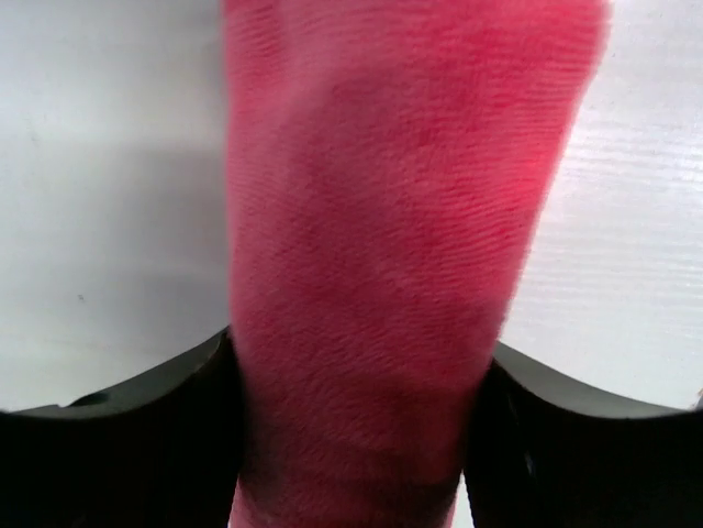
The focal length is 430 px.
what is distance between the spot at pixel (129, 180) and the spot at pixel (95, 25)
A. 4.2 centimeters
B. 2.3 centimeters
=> A.
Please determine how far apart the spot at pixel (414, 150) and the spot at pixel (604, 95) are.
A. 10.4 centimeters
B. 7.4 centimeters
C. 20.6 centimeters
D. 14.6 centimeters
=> B.
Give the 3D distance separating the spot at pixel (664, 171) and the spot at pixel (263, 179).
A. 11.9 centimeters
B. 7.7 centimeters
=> A.
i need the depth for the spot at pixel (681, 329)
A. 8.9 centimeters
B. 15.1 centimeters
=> B.
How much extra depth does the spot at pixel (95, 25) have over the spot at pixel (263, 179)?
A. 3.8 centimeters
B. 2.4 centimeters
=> B.
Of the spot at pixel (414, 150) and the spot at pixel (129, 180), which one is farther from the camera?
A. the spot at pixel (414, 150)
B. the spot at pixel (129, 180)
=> B.
